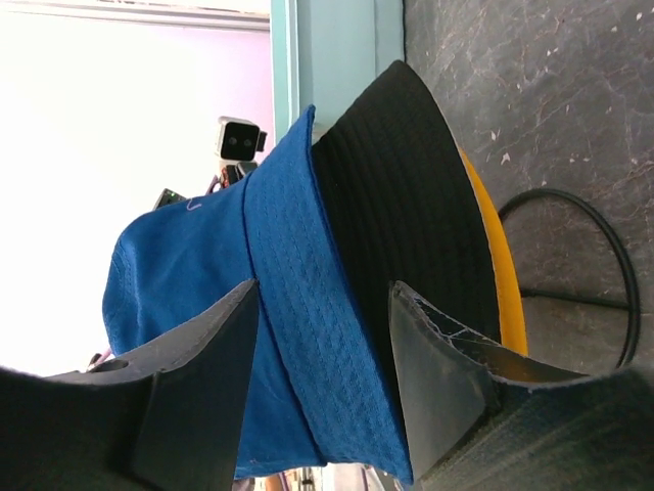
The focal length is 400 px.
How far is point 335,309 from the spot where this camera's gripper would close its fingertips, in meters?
0.024

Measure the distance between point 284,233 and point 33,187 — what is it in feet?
2.878

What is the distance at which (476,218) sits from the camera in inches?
6.60

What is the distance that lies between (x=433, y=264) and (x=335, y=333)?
0.052 meters

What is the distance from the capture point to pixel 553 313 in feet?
0.867

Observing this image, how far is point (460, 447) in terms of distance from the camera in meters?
0.068

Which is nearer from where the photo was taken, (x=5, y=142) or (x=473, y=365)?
(x=473, y=365)

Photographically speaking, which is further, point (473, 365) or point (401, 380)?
point (401, 380)

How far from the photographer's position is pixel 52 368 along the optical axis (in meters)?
0.862

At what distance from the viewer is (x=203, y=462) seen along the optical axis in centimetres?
8.0

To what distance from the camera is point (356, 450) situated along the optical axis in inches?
7.24

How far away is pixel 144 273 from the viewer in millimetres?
212

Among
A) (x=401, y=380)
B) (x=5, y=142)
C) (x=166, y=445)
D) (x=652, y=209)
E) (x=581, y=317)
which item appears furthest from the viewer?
(x=5, y=142)

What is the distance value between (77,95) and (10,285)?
420 millimetres

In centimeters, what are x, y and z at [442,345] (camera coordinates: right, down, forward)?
(2.5, 2.1, 8.6)

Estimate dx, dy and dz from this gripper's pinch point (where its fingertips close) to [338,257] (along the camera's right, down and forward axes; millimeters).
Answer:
(7, -12, 19)

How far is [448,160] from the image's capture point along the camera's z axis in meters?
0.174

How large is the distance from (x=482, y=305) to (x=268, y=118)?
822 millimetres

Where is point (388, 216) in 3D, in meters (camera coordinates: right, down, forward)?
(0.028, -0.014, 0.181)

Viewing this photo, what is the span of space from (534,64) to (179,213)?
25.6 cm

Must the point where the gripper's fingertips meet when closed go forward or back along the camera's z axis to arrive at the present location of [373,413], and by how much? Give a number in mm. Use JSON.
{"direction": "forward", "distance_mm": 22}

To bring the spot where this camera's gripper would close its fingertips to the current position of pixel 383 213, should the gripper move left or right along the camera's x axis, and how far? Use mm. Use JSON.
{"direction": "right", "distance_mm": 28}

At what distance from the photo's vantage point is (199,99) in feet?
2.843

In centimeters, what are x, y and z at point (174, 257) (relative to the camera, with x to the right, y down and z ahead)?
(-8.1, 0.6, 21.2)

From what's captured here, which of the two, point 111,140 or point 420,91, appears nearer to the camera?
point 420,91

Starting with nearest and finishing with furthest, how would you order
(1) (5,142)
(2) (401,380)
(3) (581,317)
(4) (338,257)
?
(2) (401,380) → (4) (338,257) → (3) (581,317) → (1) (5,142)

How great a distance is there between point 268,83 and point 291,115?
513 mm
